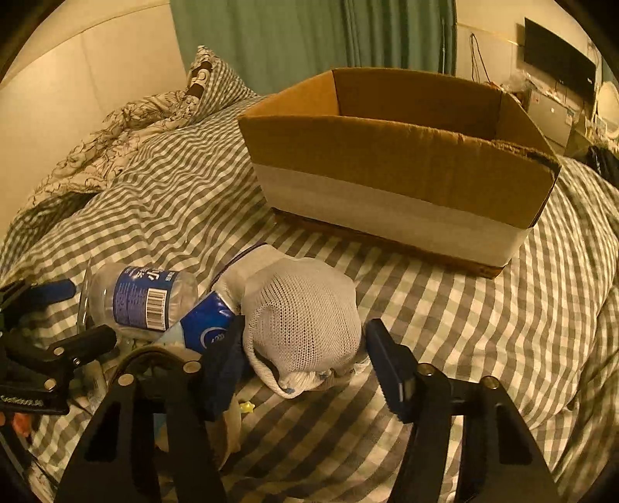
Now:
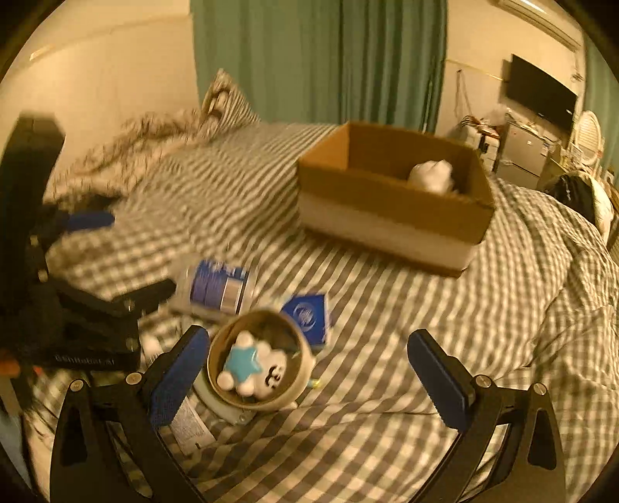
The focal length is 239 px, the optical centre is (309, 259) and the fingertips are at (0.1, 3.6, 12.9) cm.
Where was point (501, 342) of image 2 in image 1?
[546, 377]
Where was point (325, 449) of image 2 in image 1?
out of view
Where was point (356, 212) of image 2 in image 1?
[336, 183]
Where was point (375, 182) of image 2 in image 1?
[358, 130]
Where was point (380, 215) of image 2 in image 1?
[372, 185]
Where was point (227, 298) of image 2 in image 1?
[151, 314]
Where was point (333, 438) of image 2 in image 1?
out of view
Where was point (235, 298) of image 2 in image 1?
[160, 313]
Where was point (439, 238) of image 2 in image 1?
[466, 217]
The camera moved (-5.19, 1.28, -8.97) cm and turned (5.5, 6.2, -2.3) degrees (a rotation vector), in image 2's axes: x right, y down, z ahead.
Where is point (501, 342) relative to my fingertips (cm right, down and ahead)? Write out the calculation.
Match in image 1: (546, 377)
Lens distortion: too large to triangulate
Depth ≈ 19.0 cm
Right of the camera ≈ 21.5 cm
Down from the camera ≈ 9.2 cm
Offset = (right, down, depth) − fingertips = (21.5, 9.2, 19.0) − (0.1, 3.6, 12.9) = (21.4, 5.6, 6.1) cm
Would closing now pinch that exact spot? no
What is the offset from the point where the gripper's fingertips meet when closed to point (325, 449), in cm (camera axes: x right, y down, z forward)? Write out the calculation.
Match in image 1: out of view, so can't triangulate
Depth ≈ 12.6 cm
Right of the camera ≈ 1.1 cm
Down from the camera ≈ 13.1 cm
Offset = (right, down, depth) − fingertips = (1.1, 13.1, 12.6) − (0.1, 3.6, 12.9) = (1.0, 9.5, -0.3) cm
Would closing now pinch that exact spot? no
